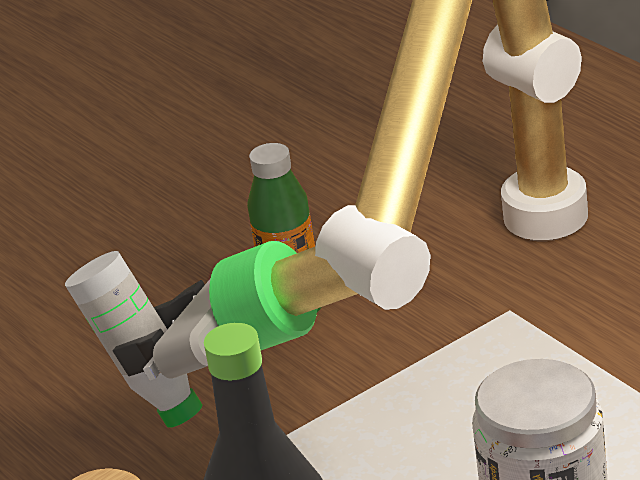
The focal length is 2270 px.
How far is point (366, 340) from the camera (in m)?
1.74
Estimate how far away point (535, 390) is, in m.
1.43
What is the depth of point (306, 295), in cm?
150.3
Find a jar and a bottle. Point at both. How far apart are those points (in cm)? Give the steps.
Jar: pixel (539, 424), depth ≈ 140.4 cm
Bottle: pixel (126, 323), depth ≈ 157.7 cm
Offset across the image ≈ 27.6 cm
Depth offset = 157.7 − 140.4 = 17.3 cm
Distance = √(offset across the image² + depth offset²) = √(27.6² + 17.3²) = 32.6 cm
